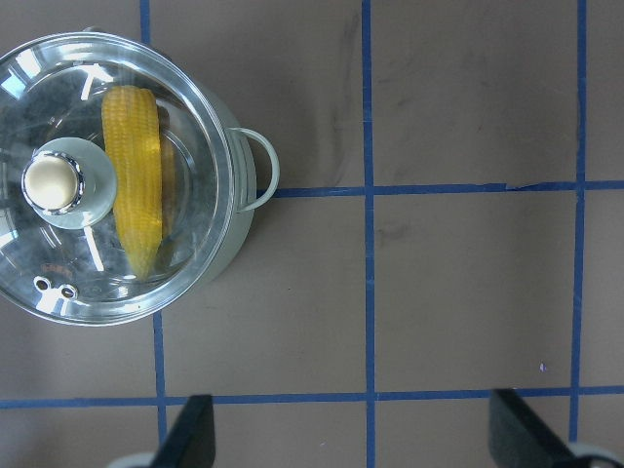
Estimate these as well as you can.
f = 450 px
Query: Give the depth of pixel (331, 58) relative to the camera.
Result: ~19.3 inches.
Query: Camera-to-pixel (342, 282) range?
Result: ~20.2 inches.
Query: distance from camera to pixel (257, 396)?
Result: ~20.6 inches.
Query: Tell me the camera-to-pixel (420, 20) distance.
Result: ~19.2 inches.
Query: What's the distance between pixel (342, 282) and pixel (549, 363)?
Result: ~10.1 inches.
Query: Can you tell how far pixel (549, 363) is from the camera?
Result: ~20.4 inches.
